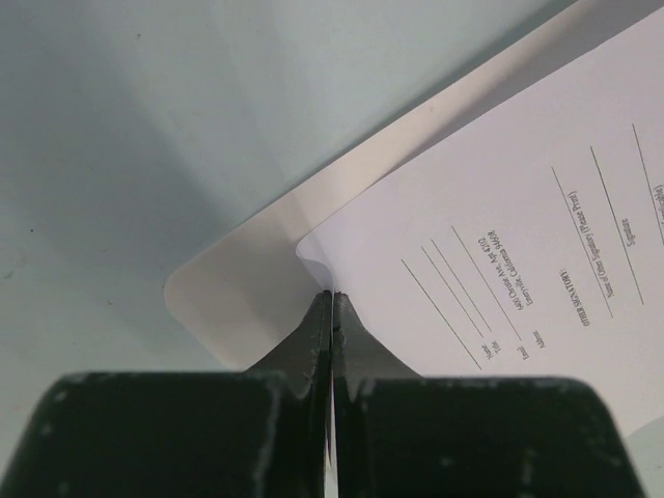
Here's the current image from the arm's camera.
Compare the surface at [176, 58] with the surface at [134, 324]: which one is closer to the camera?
the surface at [176, 58]
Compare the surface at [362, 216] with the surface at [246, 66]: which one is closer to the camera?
the surface at [246, 66]
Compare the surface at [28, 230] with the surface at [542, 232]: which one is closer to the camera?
the surface at [28, 230]
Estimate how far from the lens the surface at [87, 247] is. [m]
0.125 m
